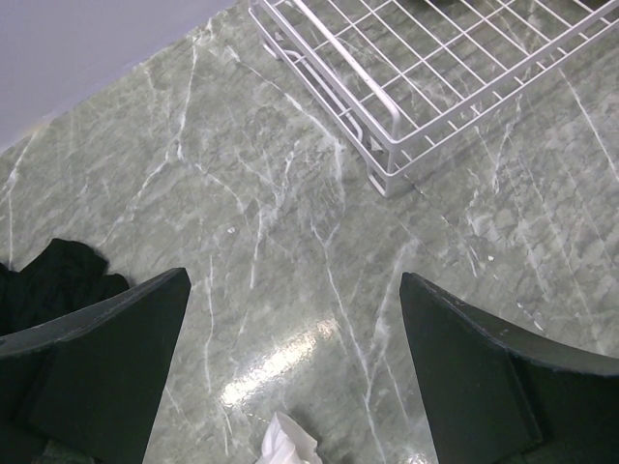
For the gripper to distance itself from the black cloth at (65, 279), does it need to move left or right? right
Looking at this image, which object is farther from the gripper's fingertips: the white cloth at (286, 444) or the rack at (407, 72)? the rack
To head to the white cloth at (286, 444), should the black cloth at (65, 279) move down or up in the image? down
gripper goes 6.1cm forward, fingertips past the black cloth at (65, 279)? no
